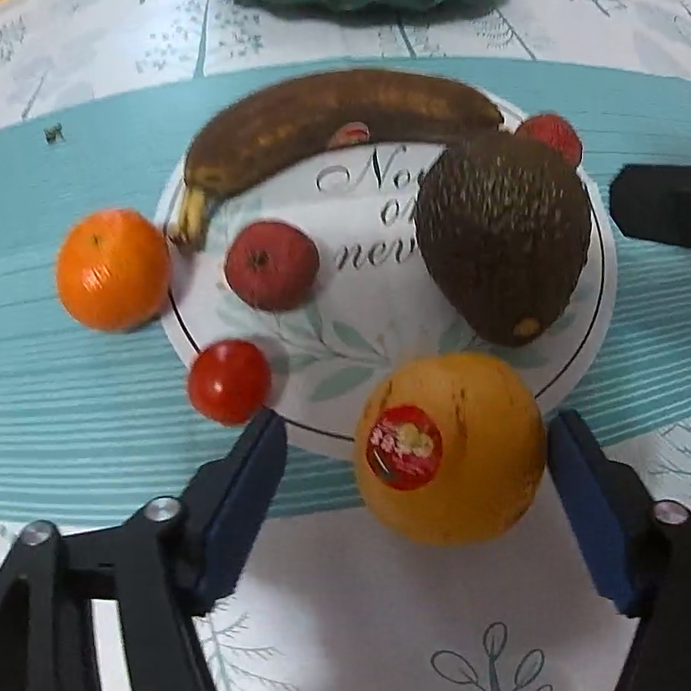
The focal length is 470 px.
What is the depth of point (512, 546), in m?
0.14
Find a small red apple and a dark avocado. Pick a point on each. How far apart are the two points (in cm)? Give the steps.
Small red apple: at (272, 266), depth ≈ 14.6 cm
Dark avocado: at (501, 238), depth ≈ 13.4 cm
Gap in the image plane ≈ 7.2 cm
Depth gap = 14.6 - 13.4 = 1.2 cm
Total distance = sqrt(gap in the image plane^2 + depth gap^2) = sqrt(7.2^2 + 1.2^2) = 7.3 cm
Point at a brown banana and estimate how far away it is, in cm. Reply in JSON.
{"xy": [331, 120], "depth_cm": 18.2}
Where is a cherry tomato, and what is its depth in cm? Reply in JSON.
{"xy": [228, 381], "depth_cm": 13.0}
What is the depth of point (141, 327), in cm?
15.6
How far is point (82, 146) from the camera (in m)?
0.20
